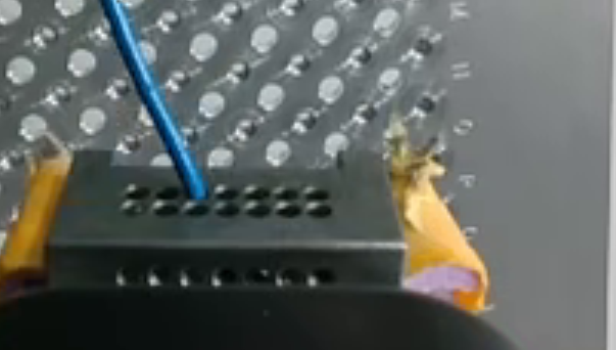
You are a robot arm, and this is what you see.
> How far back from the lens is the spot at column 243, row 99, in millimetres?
336 mm
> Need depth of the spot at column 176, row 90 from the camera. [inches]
13.1 in
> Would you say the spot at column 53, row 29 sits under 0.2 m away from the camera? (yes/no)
no
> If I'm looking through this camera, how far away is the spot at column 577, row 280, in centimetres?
37.7 cm
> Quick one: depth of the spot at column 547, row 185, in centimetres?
36.0 cm
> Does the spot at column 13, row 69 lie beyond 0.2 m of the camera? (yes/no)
yes
